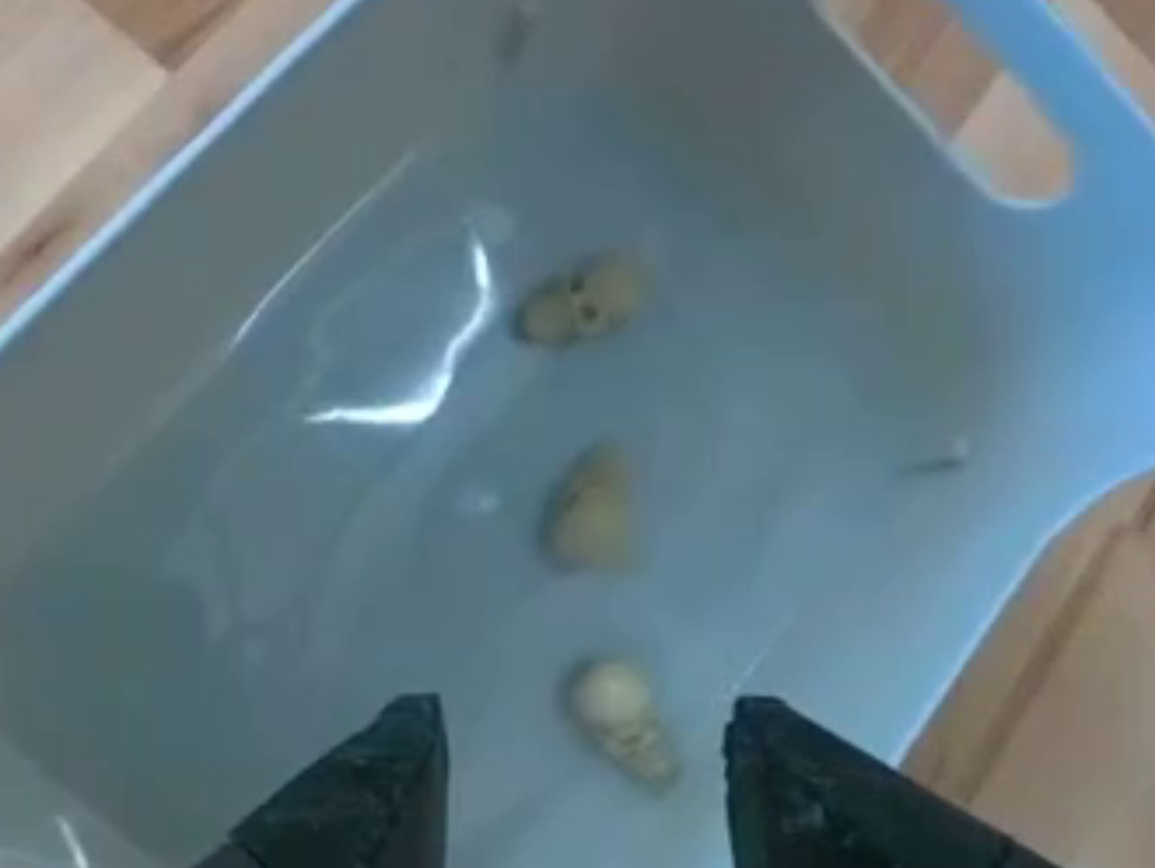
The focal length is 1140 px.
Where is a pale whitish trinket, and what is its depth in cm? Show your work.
Position in the image: (607, 694)
Edges: (577, 668), (678, 769)
Apparent span = √((678 - 577)² + (769 - 668)²) = 143 px
Real span ≈ 3.0 cm
Depth = focal length × real span / apparent span = 1140 × 3.0 / 143 = 23.9 cm
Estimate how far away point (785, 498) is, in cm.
24.2
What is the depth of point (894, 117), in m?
0.20
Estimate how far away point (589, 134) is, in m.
0.23
